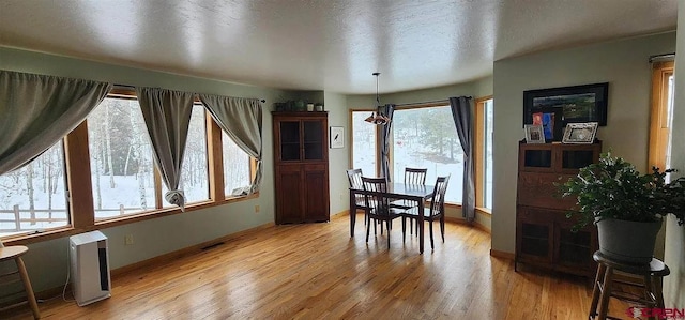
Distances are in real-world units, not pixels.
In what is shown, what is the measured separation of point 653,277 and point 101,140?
4725 mm

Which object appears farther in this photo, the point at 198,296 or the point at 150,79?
the point at 150,79

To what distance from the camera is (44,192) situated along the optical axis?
3.03 metres

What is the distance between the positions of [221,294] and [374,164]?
3.82 metres

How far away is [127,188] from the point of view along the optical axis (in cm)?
362

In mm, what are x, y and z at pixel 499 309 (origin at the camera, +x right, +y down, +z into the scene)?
(1273, 1216, 2551)

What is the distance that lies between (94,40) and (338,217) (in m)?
4.27

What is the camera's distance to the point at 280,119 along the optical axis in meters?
5.16

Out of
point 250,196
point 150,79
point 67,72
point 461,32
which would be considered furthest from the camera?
point 250,196

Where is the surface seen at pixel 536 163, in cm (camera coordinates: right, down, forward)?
(191, 3, 309)

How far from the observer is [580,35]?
8.84 feet

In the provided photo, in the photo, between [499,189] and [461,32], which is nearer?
[461,32]

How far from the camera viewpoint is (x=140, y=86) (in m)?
3.57

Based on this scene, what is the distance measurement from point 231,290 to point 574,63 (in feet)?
13.0

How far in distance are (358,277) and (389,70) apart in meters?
2.42

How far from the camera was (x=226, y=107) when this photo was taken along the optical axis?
4.42 meters

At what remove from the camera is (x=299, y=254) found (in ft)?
12.8

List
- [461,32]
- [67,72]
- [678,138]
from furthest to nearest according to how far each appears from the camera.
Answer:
[67,72]
[461,32]
[678,138]

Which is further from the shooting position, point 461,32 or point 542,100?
point 542,100

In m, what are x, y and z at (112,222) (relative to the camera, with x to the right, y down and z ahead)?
(-2.48, 0.67, 3.39)

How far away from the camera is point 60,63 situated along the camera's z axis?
9.82 ft

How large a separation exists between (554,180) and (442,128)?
247cm

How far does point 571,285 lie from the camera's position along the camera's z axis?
2.95 meters
